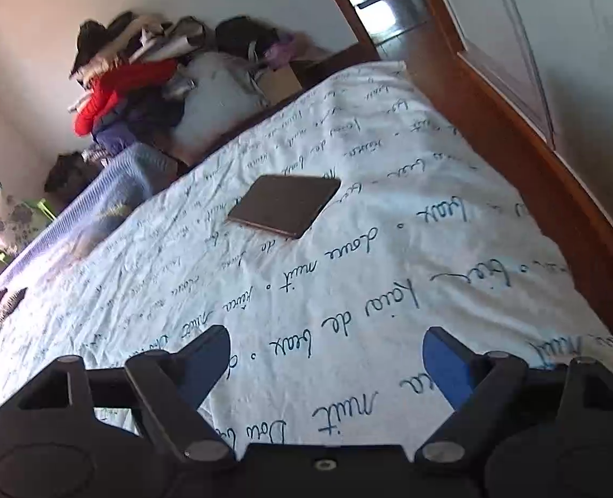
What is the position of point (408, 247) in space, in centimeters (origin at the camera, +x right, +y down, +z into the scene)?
(6.9, -0.1, 26.4)

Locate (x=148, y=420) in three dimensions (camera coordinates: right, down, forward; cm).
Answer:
(-3.1, 3.3, 6.8)

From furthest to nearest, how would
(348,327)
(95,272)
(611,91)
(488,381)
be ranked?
(95,272), (611,91), (348,327), (488,381)

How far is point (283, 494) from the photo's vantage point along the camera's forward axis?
4.9cm

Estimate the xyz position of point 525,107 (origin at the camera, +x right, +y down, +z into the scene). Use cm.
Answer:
(57.2, -37.3, 89.2)

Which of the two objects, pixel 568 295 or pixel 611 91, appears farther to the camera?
pixel 611 91

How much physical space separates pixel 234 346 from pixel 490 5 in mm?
894

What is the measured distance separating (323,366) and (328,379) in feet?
0.04

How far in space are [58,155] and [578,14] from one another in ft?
11.87

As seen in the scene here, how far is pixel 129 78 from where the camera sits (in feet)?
6.06

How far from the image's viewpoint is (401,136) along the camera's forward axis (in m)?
0.36

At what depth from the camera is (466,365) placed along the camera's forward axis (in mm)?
92

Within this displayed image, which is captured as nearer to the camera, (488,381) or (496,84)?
(488,381)

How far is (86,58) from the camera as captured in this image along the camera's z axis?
1.94m

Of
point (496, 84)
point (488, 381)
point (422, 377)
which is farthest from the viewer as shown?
point (496, 84)

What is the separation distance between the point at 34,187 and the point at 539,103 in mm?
3476

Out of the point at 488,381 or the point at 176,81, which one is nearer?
the point at 488,381

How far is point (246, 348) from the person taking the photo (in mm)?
298

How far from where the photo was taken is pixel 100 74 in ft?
6.51

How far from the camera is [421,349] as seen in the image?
0.690 ft

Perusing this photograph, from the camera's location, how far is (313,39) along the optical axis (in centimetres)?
225.6

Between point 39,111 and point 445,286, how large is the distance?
351.7 centimetres

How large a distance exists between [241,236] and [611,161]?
0.59 m
